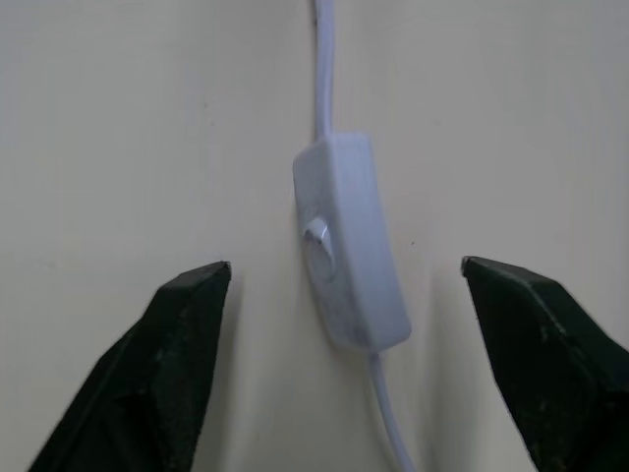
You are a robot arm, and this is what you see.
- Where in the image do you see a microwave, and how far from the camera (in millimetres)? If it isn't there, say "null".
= null
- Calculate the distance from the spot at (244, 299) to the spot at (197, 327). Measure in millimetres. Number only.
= 46
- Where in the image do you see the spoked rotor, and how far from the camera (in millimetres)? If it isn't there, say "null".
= null
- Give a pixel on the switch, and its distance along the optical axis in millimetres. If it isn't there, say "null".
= (348, 252), 96 millimetres
